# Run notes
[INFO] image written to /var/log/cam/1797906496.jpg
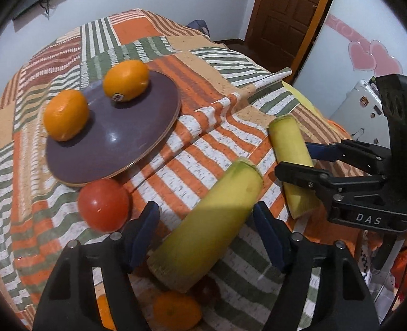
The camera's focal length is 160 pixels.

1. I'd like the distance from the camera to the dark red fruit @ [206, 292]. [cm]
Somewhere near 10 centimetres.
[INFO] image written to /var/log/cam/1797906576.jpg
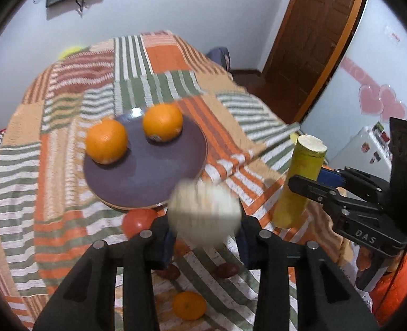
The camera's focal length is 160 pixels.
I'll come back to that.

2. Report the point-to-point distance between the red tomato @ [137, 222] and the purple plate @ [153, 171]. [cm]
The distance is about 9 centimetres.
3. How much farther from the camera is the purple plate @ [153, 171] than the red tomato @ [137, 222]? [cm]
Around 7 centimetres deeper.
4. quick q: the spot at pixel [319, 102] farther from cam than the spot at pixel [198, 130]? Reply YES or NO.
YES
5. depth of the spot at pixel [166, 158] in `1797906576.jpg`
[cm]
Maybe 24 centimetres.
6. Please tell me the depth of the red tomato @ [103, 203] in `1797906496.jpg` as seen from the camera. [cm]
The depth is 10 centimetres.
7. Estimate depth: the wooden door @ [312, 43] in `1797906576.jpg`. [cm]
Approximately 109 centimetres.
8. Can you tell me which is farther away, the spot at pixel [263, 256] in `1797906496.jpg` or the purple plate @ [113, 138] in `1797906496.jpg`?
It would be the purple plate @ [113, 138] in `1797906496.jpg`.
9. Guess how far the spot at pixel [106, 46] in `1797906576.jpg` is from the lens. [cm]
Roughly 36 centimetres.
